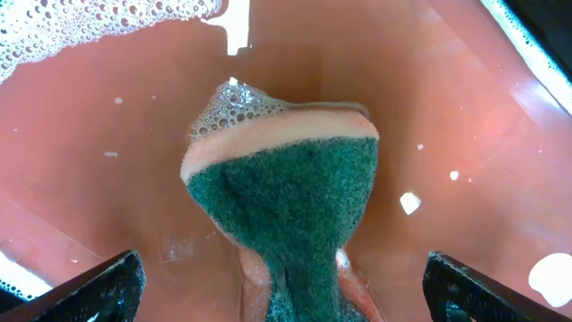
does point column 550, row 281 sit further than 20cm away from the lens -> No.
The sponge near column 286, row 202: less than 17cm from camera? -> Yes.
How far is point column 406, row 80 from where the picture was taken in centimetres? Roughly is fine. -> 9cm.
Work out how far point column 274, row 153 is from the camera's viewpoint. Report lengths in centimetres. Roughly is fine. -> 7cm.
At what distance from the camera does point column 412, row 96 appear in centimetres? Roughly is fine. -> 9cm.
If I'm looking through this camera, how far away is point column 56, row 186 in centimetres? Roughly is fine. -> 9cm.
